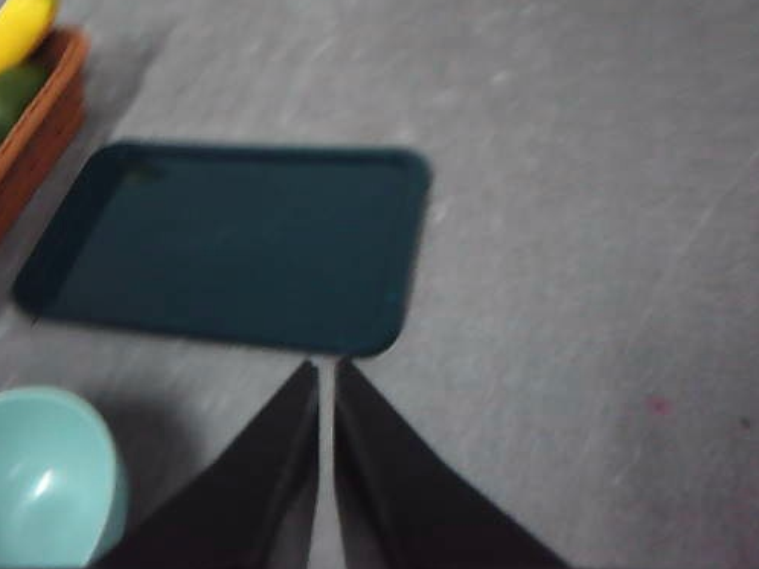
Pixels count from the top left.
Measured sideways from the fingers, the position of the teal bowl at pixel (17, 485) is 6.4 inches to the left.
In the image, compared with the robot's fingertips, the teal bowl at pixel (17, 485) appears lower.
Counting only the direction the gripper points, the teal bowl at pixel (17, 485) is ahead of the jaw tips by 7.3 inches.
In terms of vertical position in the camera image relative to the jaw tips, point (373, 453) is further down.
